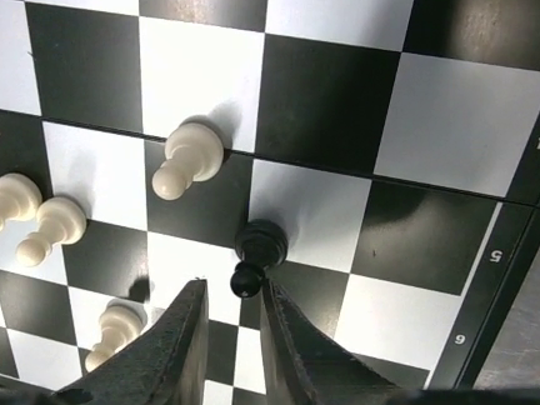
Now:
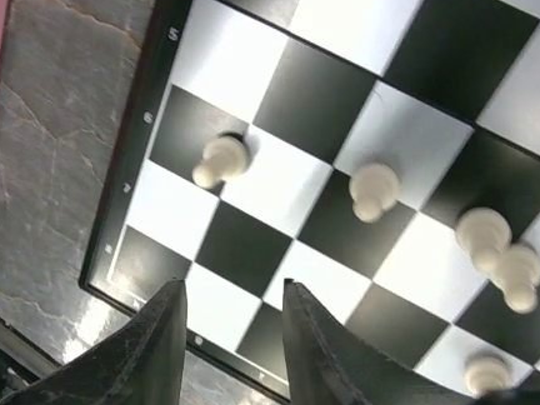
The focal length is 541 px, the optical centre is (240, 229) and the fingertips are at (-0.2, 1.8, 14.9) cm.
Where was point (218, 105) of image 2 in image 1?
out of view
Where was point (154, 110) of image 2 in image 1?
out of view
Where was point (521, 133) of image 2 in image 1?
out of view
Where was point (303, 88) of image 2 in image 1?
out of view
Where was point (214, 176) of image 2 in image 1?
out of view
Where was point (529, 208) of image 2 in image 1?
[41, 161]
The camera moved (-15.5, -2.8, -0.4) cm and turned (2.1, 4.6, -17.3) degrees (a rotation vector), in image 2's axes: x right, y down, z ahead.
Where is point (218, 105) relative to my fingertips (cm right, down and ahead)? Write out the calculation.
Match in image 1: out of view, so can't triangulate
Depth by eye ≈ 18.5 cm
Right of the camera = (x − centre x) × depth / focal length = (218 − 240) × 18.5 / 541 = -0.8 cm
Down from the camera = (y − centre y) × depth / focal length = (105 − 229) × 18.5 / 541 = -4.2 cm
Offset = (right, down, depth) − fingertips = (-0.8, -4.2, 18.5) − (-0.2, 1.8, 14.9) = (-0.6, -6.0, 3.6) cm
Between the fingers? no
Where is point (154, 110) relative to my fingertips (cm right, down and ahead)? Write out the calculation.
Match in image 1: out of view, so can't triangulate
Depth by eye ≈ 19.4 cm
Right of the camera = (x − centre x) × depth / focal length = (154 − 240) × 19.4 / 541 = -3.1 cm
Down from the camera = (y − centre y) × depth / focal length = (110 − 229) × 19.4 / 541 = -4.3 cm
Offset = (right, down, depth) − fingertips = (-3.1, -4.3, 19.4) − (-0.2, 1.8, 14.9) = (-2.9, -6.1, 4.5) cm
Between the fingers? no
